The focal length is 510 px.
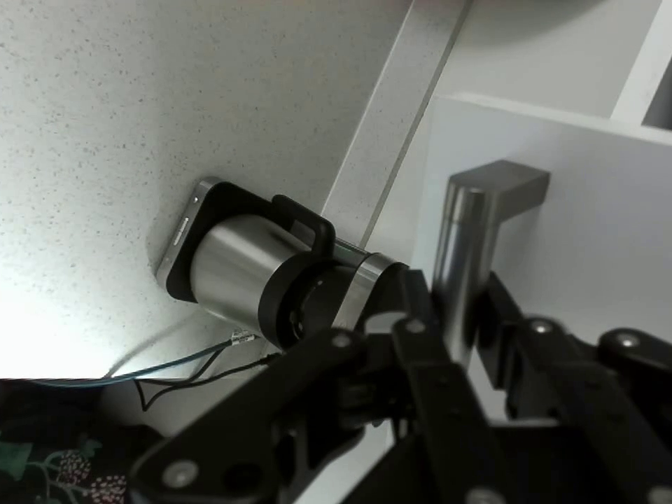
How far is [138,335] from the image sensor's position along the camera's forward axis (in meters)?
0.726

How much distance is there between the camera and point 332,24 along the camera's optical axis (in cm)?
78.5

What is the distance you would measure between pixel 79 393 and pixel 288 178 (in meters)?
0.658

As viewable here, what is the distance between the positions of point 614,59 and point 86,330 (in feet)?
2.564

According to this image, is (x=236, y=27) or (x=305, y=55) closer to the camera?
(x=236, y=27)

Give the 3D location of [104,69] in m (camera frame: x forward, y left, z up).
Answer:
(0.571, 0.253, 0.200)

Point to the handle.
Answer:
[461,246]

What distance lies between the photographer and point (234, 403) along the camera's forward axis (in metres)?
0.099

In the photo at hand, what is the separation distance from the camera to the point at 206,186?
70.0cm

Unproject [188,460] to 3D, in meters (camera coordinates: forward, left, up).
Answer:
(0.085, 0.024, -0.034)

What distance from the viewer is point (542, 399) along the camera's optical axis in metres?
0.103

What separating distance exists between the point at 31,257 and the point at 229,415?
58.6 centimetres

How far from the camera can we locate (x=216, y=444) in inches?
3.50

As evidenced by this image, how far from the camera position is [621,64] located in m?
0.674

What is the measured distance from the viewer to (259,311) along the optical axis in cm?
62.5

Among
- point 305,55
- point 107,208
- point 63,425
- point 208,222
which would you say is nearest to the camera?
point 107,208

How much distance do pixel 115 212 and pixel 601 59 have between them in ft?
2.207

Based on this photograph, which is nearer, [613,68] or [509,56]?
[613,68]
